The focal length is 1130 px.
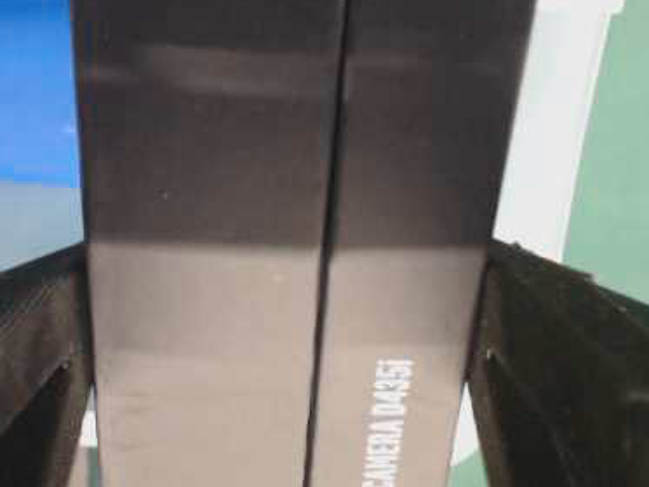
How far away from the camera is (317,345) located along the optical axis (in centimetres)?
13.6

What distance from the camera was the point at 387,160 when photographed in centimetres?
11.9

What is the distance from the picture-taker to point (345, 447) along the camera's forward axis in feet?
0.488

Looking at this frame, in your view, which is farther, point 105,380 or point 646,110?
point 646,110

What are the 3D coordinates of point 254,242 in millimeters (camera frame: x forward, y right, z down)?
(124, -8, 0)

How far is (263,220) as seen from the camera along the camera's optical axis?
0.122m

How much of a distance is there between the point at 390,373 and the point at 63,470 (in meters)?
0.041

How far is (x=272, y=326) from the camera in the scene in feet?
0.432

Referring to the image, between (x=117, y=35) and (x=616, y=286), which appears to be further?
(x=616, y=286)

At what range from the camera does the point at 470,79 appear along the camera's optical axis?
11.3 cm

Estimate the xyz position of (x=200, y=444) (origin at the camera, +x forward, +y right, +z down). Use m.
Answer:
(0.144, -0.016, 0.026)

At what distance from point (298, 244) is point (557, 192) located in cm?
17.1

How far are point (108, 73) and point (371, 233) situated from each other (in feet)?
0.111

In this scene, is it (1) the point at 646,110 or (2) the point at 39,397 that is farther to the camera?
(1) the point at 646,110

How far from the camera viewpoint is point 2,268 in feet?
1.456

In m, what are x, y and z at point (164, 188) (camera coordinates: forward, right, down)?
(0.119, -0.017, -0.006)

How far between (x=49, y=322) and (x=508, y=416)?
0.054 m

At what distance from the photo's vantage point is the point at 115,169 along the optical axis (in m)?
0.117

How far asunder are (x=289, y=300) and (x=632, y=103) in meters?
0.343

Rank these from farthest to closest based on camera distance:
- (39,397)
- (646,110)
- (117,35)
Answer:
1. (646,110)
2. (39,397)
3. (117,35)

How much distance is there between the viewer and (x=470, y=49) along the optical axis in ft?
0.365

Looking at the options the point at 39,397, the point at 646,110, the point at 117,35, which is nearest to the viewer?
the point at 117,35

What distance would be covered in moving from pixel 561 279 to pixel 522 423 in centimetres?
1.7
